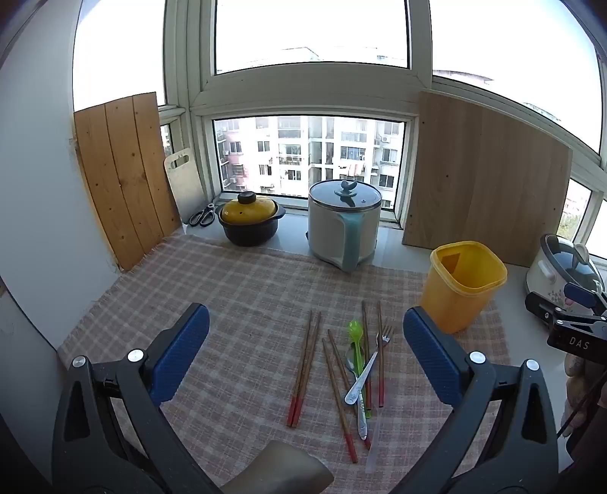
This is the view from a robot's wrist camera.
how far away is point 480,182 from the camera in this shot
46.8 centimetres
how far away is point 166,323 from the camera in this shot
39.0 centimetres
how far away is point 336,89 from the camera in this shot
51.4 centimetres
how far away is point 319,286 from the camera in this shot
48.4 centimetres
how far away is point 230,342 from the camera in this shot
36.9 centimetres
how far away is point 310,74 from the camera in this shot
50.9 centimetres
How far is point 263,270 from where the picture was taken?
52.9 centimetres
